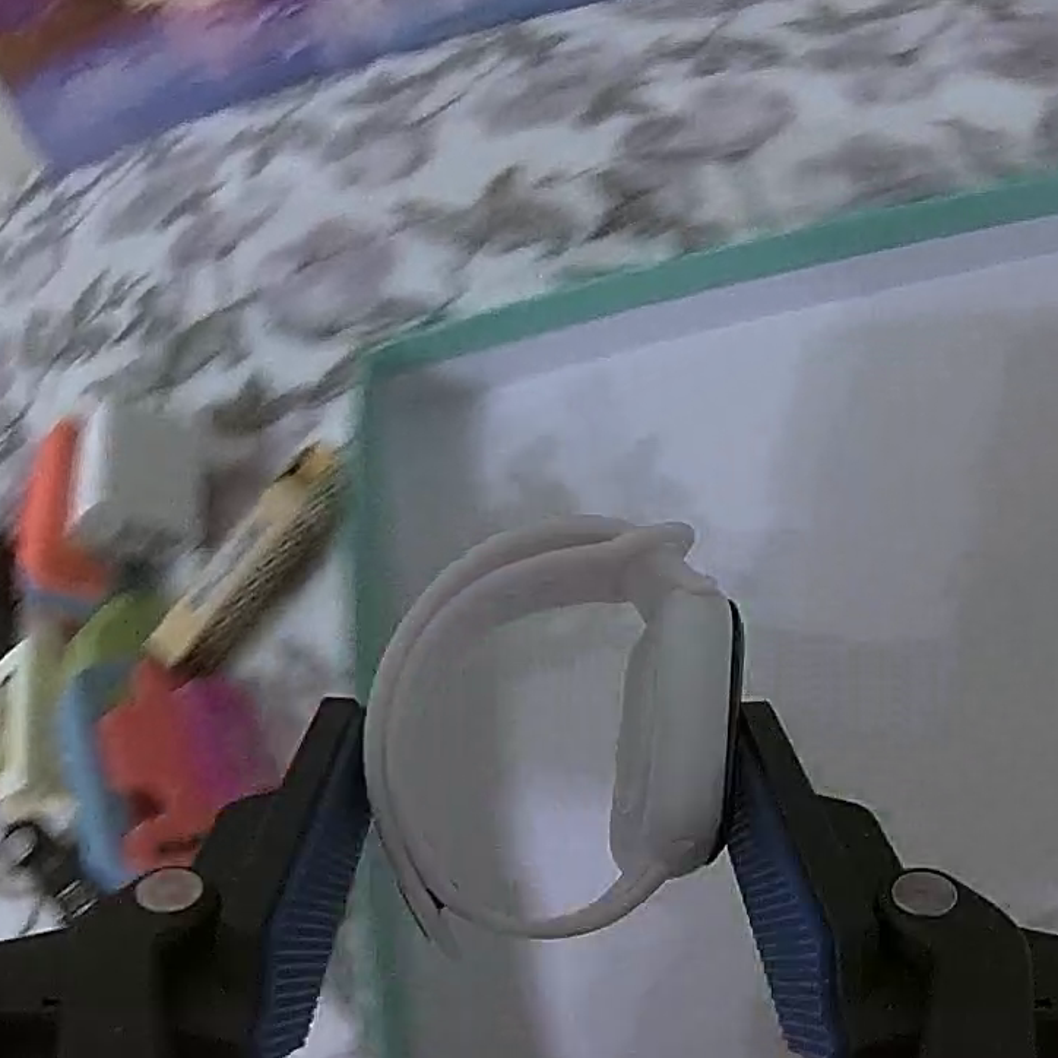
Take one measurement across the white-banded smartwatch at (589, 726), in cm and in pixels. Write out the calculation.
Actual size ≈ 4.5 cm
Opposite edges: (365, 730), (733, 725)
Apparent size = sqrt((733 - 365)^2 + (730 - 725)^2) = 368 px
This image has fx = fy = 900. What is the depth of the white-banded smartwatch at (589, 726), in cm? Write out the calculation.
Distance = focal length * actual size / apparent size = 900 * 4.5 / 368 = 11.0 cm
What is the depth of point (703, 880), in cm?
19.4
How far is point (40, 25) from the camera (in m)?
0.404
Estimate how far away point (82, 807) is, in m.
0.214
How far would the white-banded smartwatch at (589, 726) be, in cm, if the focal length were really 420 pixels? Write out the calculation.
Distance = focal length * actual size / apparent size = 420 * 4.5 / 368 = 5.1 cm
